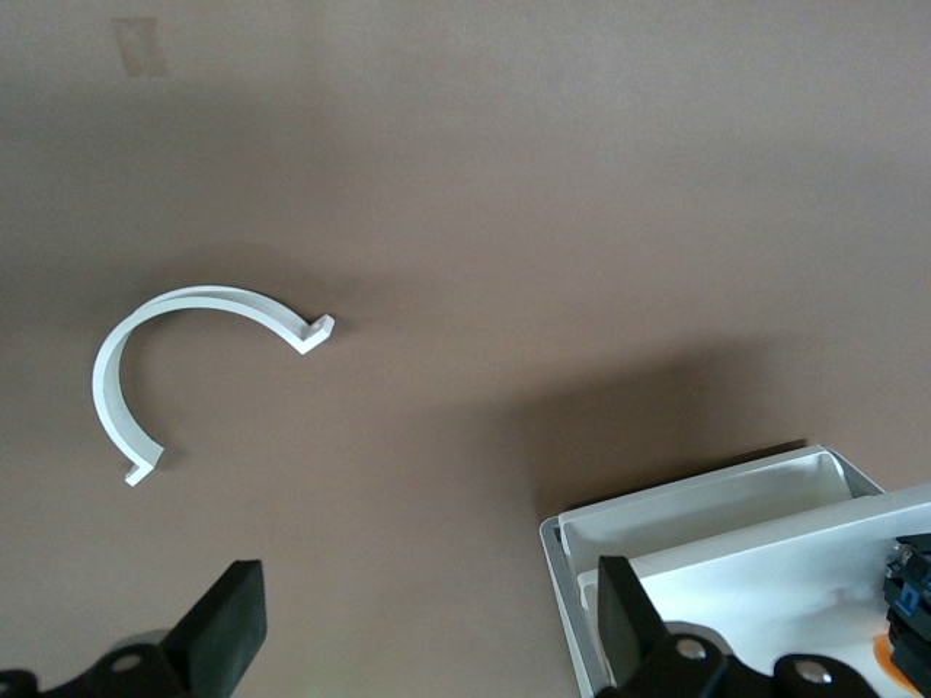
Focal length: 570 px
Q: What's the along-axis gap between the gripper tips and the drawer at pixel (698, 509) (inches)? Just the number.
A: 13.2
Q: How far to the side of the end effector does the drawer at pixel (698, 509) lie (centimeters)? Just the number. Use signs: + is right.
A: 21.6
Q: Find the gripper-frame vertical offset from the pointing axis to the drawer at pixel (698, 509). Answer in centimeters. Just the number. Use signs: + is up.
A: -10.7
